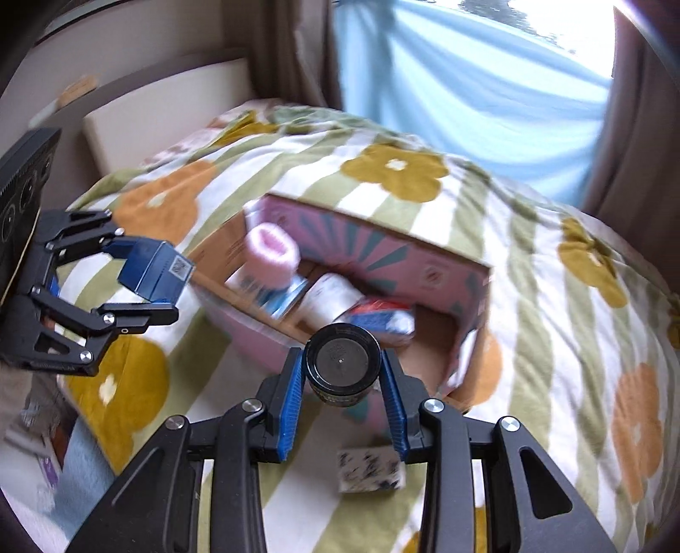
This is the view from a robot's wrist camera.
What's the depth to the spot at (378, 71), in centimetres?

76.9cm.

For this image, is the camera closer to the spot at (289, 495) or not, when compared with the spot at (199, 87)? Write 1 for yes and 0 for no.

1

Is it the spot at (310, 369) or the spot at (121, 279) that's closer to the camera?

The spot at (310, 369).

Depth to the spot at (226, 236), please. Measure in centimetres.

31.0cm.

